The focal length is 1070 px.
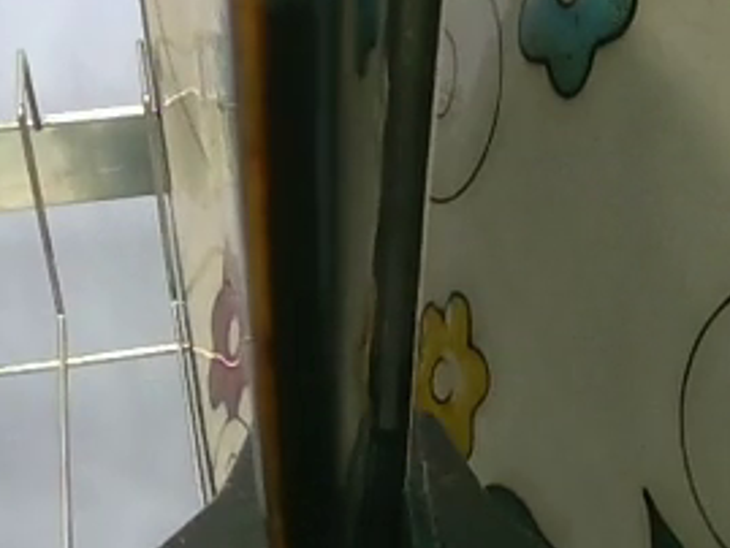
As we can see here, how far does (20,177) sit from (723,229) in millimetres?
199

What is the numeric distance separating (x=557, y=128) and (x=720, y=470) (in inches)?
2.49

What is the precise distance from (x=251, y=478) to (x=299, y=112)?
58 mm

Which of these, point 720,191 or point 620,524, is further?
point 620,524

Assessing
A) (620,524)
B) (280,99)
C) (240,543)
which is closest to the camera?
(280,99)

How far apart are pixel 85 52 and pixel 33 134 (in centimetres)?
8.7

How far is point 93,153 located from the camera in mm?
280

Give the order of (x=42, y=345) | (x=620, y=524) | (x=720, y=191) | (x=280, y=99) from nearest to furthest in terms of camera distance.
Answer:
(x=280, y=99) → (x=720, y=191) → (x=620, y=524) → (x=42, y=345)

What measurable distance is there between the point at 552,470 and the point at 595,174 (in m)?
0.049

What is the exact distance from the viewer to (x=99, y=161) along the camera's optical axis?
281mm

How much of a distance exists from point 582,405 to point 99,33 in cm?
24.1

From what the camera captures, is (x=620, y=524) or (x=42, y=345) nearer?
(x=620, y=524)

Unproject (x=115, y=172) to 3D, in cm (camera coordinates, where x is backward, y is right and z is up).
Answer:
(-28.4, -6.7, 2.7)

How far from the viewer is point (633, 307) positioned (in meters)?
0.152

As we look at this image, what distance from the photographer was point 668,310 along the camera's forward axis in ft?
0.472

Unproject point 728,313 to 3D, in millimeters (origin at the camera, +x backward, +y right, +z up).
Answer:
(-132, 45, -5)

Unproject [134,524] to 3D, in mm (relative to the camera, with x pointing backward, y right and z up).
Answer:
(-534, -117, -127)

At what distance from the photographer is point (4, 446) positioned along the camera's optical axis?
1.581ft

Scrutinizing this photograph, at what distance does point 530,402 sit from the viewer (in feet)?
0.592

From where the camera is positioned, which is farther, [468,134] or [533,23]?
[468,134]

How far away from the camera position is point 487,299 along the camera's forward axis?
194 millimetres

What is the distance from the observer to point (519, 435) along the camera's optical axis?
184mm

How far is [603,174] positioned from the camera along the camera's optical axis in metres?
0.160
